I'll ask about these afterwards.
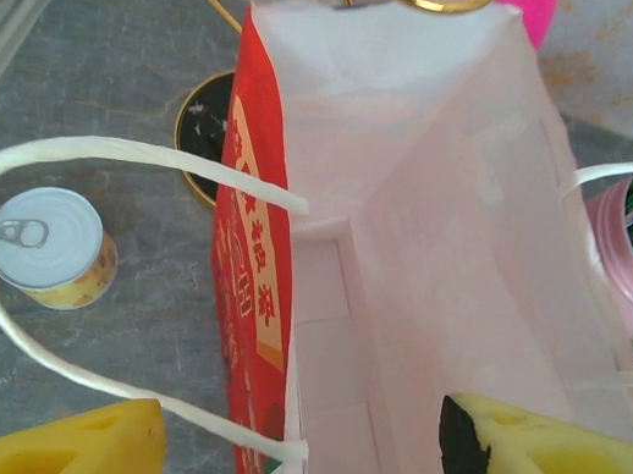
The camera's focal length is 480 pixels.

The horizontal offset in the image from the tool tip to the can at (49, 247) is 171 millimetres left.
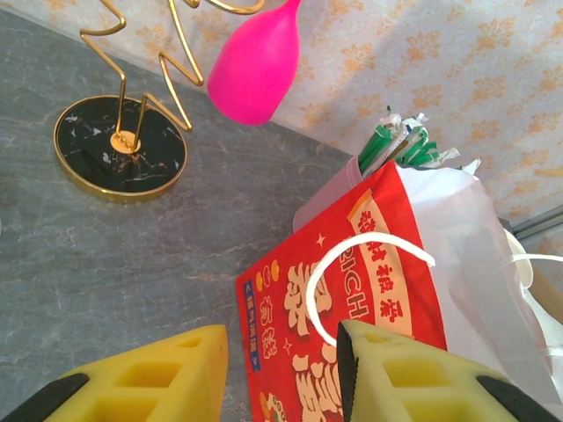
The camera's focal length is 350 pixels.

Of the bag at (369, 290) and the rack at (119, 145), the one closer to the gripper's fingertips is the bag.
